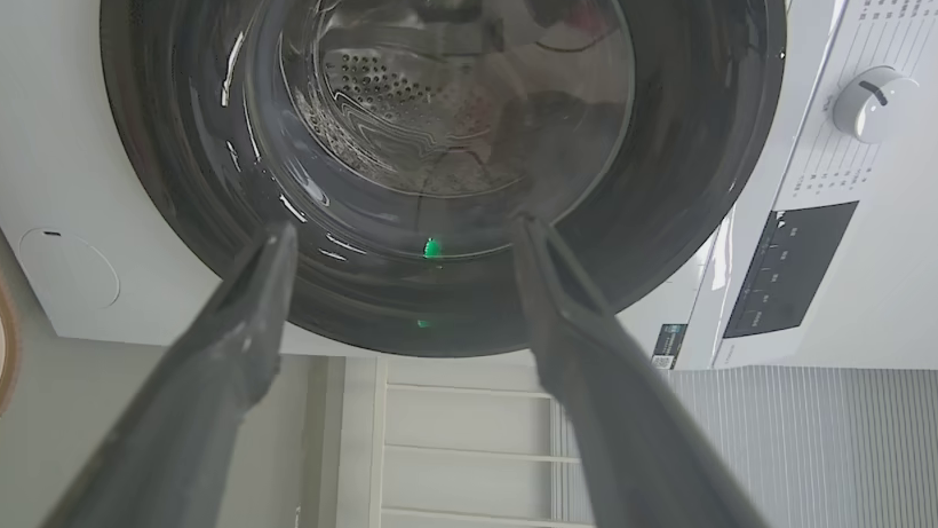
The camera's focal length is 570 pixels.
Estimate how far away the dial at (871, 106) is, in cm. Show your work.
Physical size ≈ 5.6 cm
Opposite edges: (854, 136), (893, 69)
Apparent size = √((893 - 854)² + (136 - 69)²) = 78 px
Depth = focal length · physical size / apparent size = 570 · 5.6 / 78 = 40.9 cm
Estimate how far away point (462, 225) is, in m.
0.548
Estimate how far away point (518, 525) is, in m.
1.704
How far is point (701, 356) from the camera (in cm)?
58.4
